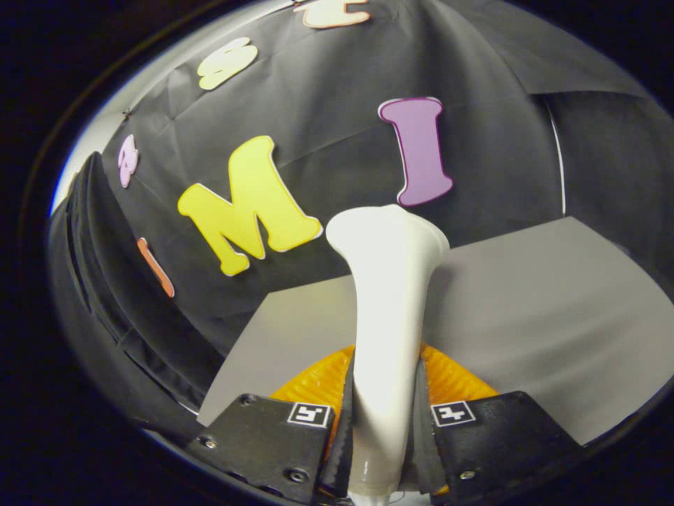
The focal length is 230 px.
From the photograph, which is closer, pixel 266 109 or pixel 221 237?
pixel 266 109

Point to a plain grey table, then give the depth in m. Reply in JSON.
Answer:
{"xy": [550, 316], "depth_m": 0.113}

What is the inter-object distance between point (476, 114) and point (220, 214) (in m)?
0.660

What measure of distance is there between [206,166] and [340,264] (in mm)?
476

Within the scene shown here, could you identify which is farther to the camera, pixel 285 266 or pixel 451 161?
pixel 285 266

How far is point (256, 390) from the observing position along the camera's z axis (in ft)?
0.611

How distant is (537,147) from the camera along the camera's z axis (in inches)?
11.42

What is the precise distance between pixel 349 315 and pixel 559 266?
0.797 ft

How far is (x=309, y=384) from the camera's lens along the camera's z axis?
0.091 m

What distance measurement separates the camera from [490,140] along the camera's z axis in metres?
0.340

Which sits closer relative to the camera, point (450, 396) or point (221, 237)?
point (450, 396)

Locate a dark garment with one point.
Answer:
(107, 281)

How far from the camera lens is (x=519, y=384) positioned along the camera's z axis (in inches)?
3.33

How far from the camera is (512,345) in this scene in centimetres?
11.6

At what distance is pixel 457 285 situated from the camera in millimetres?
211

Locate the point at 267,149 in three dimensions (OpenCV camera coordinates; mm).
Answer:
(-172, -263, 445)

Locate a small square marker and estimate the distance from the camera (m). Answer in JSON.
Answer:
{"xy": [309, 414], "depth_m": 0.061}

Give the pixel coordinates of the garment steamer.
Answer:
(387,310)

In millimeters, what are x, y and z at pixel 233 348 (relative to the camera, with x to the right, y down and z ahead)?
(-164, 158, 282)

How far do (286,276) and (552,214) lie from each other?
733 millimetres

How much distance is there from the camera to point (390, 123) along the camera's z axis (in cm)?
38.6
